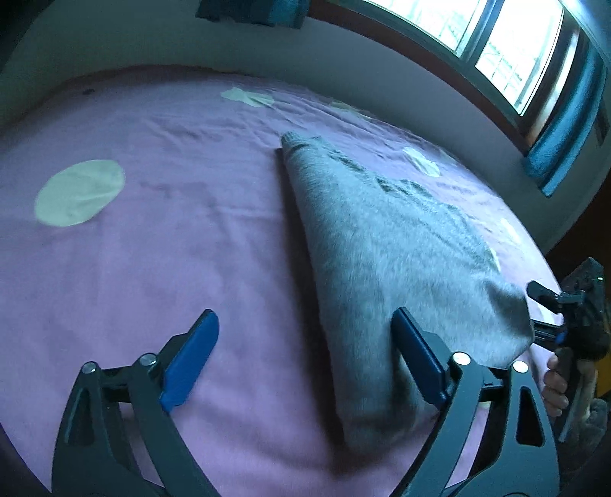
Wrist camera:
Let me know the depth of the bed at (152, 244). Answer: Approximately 12.6 cm.
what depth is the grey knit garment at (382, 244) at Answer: Somewhere near 14.1 cm.
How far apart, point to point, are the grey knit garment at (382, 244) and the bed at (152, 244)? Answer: Around 14.5 cm.
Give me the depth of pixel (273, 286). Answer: Estimated at 13.9 cm.
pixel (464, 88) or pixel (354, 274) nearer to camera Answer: Should be pixel (354, 274).
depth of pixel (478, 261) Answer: The depth is 19.5 cm.
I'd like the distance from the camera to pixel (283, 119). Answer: Roughly 31.9 cm.
